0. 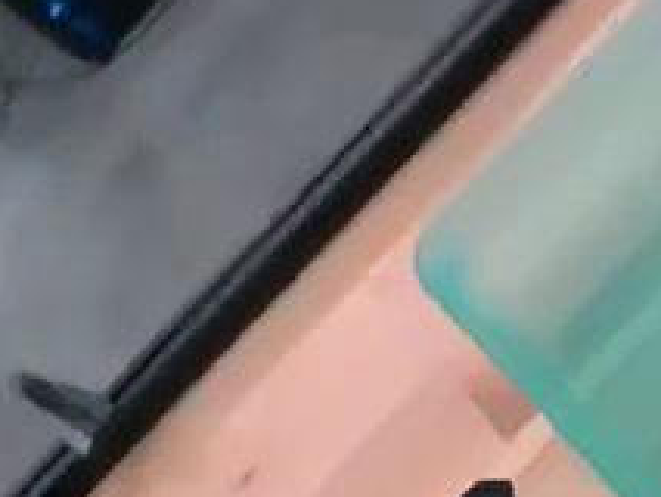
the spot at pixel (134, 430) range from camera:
46.5cm
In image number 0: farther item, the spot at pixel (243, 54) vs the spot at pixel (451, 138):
The spot at pixel (243, 54)
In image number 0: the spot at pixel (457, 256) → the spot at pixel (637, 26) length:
9.1cm
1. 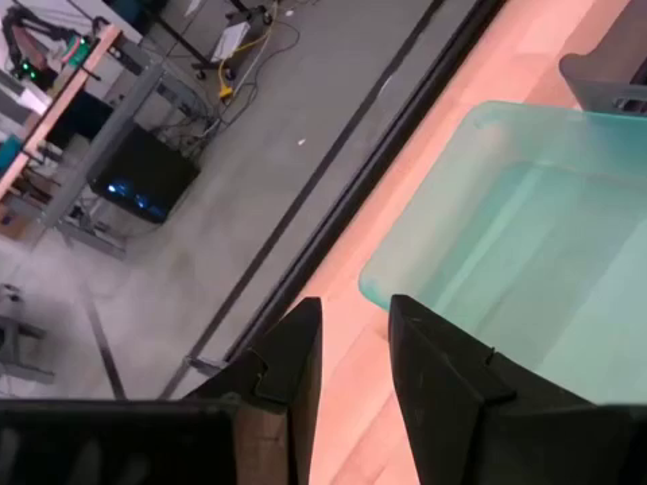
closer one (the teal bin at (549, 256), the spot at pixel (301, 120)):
The teal bin at (549, 256)
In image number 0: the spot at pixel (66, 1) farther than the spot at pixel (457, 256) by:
251.6cm
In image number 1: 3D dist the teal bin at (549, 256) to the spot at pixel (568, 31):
23.8cm
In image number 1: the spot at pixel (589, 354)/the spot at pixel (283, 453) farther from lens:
The spot at pixel (589, 354)
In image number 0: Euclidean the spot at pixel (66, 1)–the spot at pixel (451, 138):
257.8cm
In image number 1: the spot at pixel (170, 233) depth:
273.1cm
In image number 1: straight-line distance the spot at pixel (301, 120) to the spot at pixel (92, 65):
131.8cm
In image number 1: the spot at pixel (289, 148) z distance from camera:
231.6cm
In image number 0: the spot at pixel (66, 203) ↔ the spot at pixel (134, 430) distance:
227.8cm
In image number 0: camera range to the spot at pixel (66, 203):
266.5cm
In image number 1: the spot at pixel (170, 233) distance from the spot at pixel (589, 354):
270.2cm
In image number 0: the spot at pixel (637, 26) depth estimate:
31.2cm
